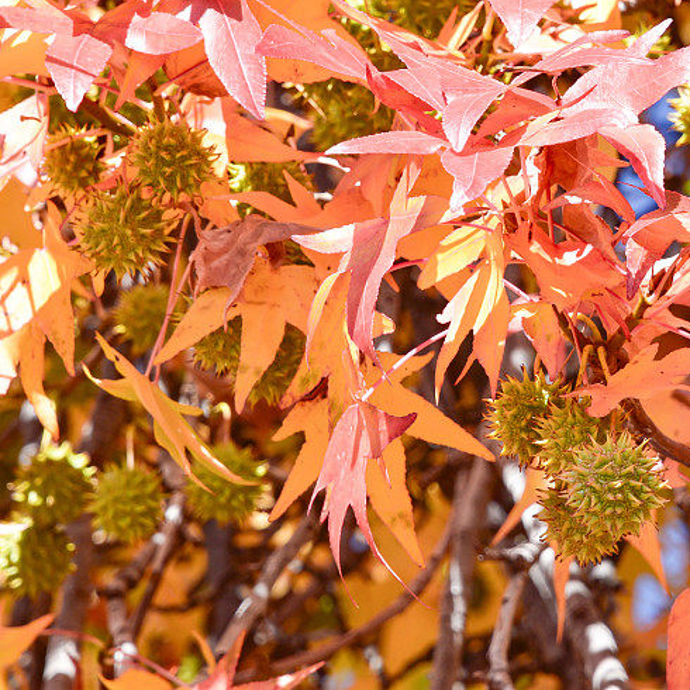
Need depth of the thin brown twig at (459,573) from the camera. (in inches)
22.4

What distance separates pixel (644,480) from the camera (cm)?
42.4

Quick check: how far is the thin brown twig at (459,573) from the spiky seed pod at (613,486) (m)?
0.165

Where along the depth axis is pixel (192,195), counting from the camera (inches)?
18.3

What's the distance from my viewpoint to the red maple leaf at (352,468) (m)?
0.402

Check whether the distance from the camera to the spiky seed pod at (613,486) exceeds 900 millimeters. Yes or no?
No.

